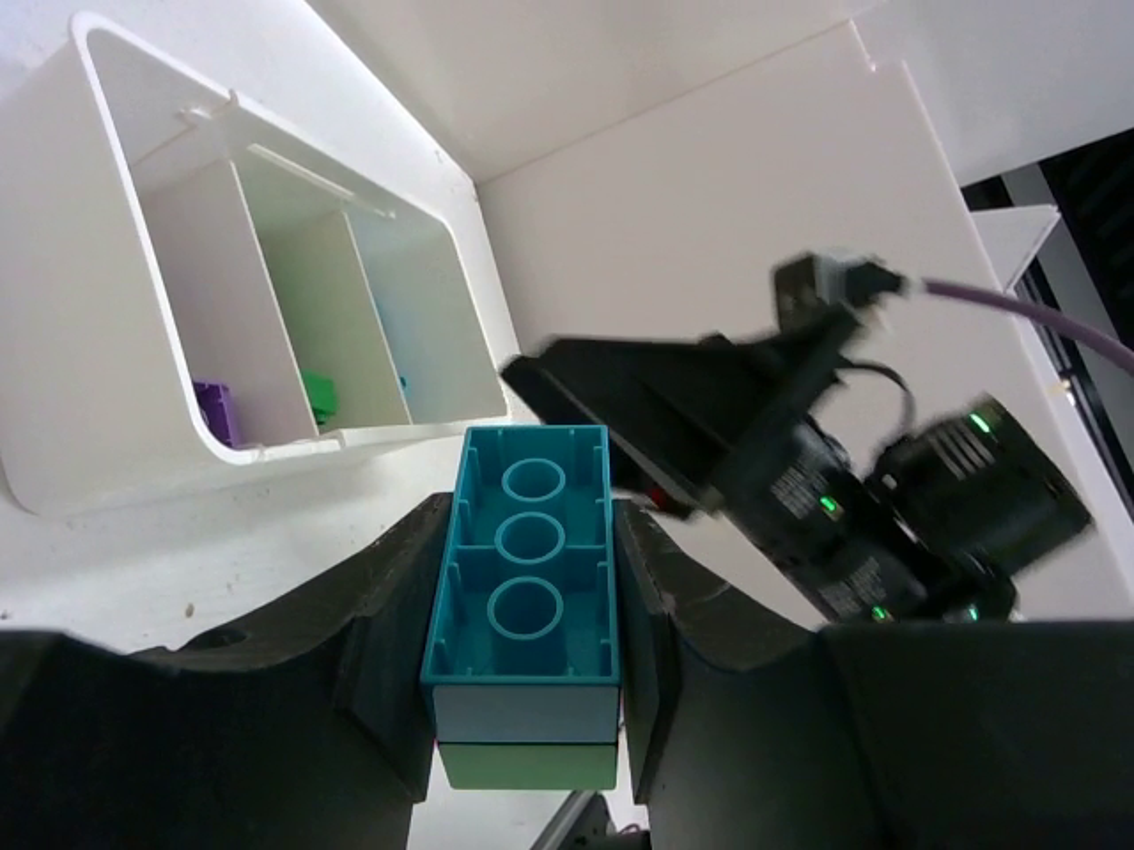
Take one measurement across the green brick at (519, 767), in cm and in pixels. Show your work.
Actual size: about 2.9 cm
Endpoints: (445, 767), (615, 767)
Size in the image = 615 - 445 = 170 px
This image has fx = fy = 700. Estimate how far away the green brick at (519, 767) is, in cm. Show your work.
Depth = focal length * actual size / size in the image = 700 * 2.9 / 170 = 11.9 cm
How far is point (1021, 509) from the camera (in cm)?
27.7
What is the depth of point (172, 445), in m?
0.20
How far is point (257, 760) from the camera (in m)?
0.06
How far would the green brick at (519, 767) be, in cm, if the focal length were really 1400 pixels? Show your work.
Depth = focal length * actual size / size in the image = 1400 * 2.9 / 170 = 23.9 cm
